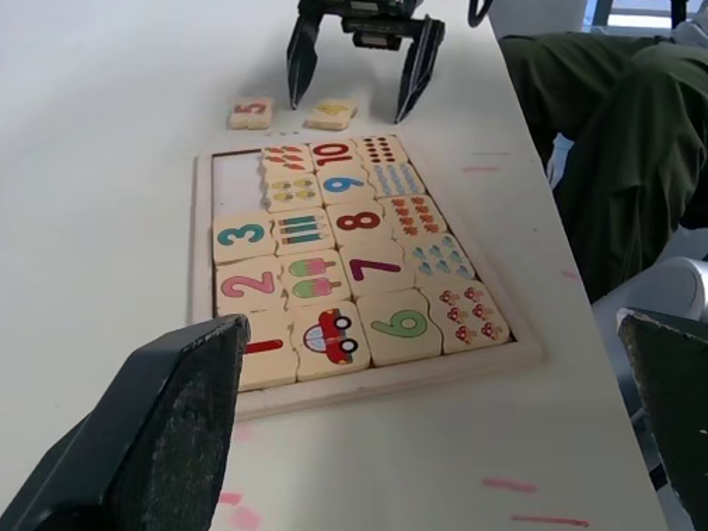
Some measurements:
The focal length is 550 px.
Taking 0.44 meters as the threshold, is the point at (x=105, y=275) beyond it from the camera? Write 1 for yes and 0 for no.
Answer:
0
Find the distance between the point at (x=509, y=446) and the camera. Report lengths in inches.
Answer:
7.0 inches
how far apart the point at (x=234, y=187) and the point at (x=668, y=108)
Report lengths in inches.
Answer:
29.1 inches
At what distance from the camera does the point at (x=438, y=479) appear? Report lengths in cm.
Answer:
16.8 centimeters
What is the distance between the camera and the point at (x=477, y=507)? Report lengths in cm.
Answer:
16.1 centimeters
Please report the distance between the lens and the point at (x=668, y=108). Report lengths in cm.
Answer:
78.8 centimeters
